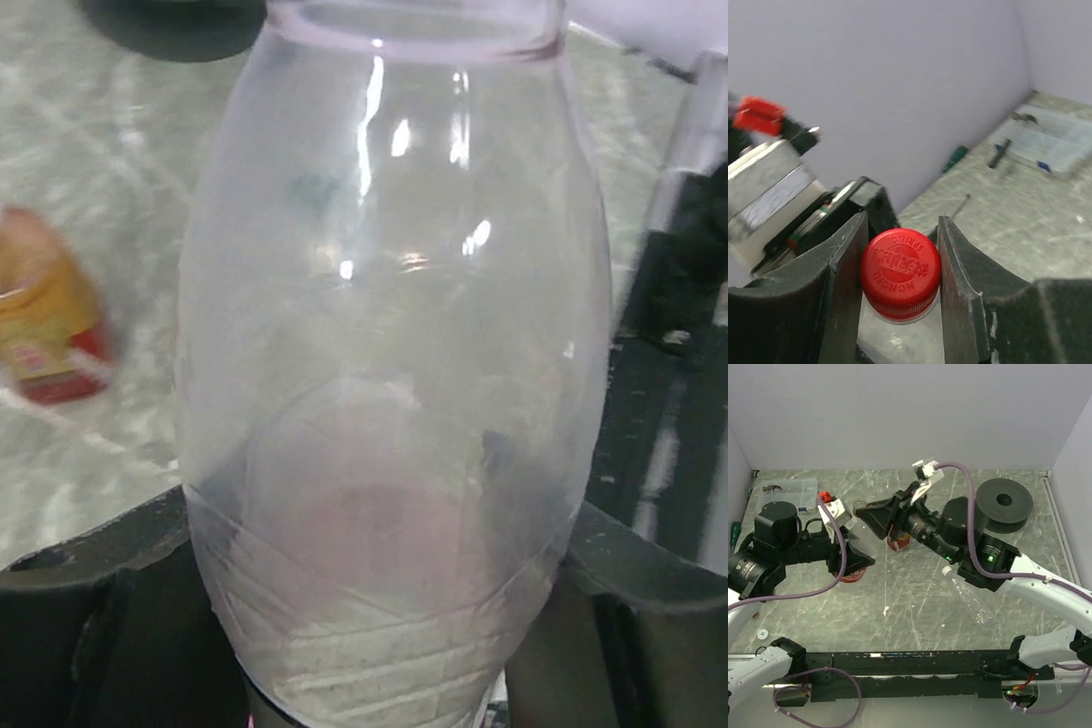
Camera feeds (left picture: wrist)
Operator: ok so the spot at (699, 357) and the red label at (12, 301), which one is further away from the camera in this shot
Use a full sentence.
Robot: Looking at the spot at (699, 357) and the red label at (12, 301), the one further back is the spot at (699, 357).
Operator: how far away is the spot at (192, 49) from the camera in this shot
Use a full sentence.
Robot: The distance between the lens and the spot at (192, 49) is 60.1 cm.
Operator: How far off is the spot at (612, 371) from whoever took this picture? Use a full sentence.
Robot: In this image, the depth of the spot at (612, 371) is roughly 52.6 cm.
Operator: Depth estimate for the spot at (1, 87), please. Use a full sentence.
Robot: Measured from the camera, the spot at (1, 87) is 56.5 cm away.
